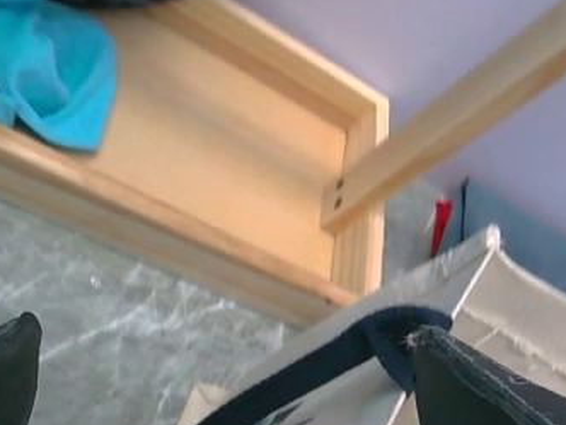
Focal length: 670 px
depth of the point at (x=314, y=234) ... 570mm
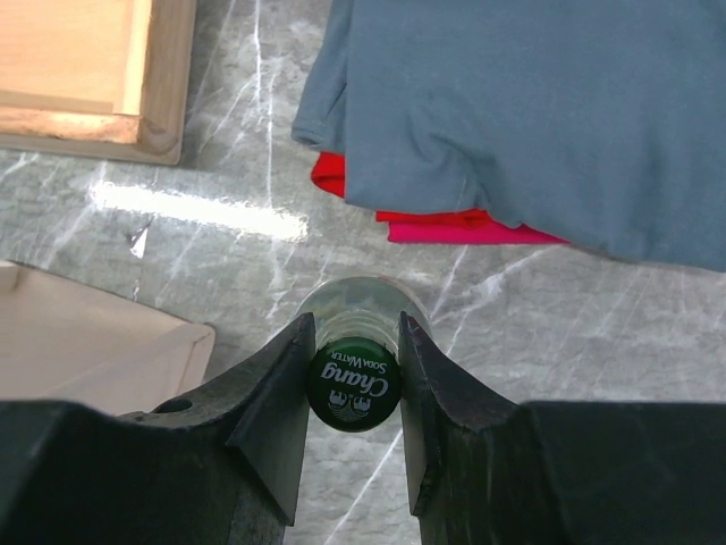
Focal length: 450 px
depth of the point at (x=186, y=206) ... 291mm
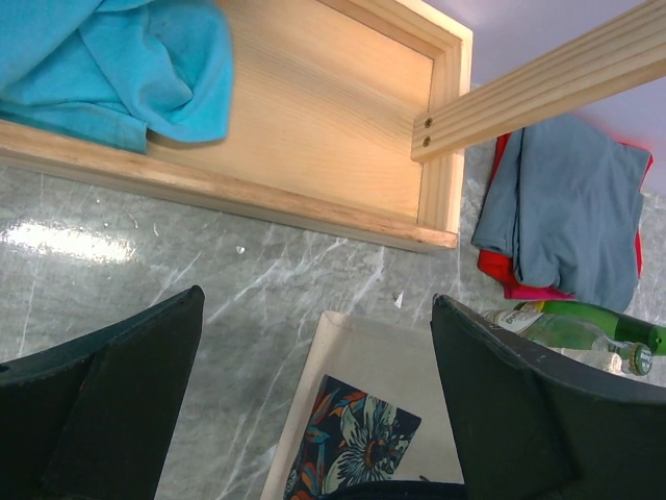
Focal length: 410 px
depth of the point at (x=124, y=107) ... 281mm
